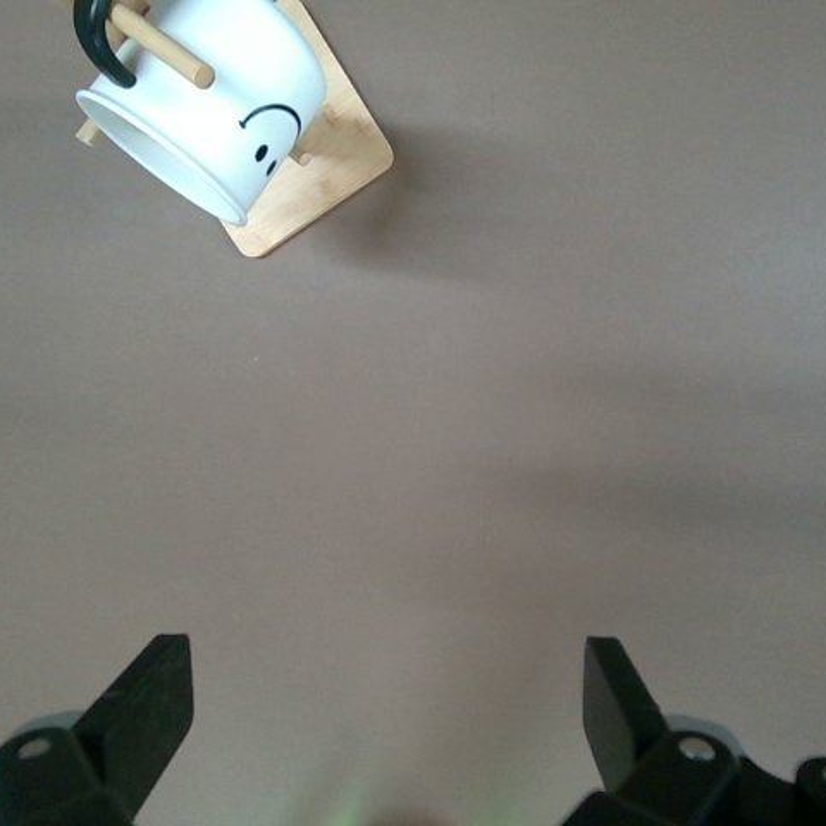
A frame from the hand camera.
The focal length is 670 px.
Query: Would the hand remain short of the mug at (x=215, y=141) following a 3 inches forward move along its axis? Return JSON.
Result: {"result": true}
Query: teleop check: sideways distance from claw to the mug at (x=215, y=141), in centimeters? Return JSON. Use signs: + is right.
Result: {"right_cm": -8.9}
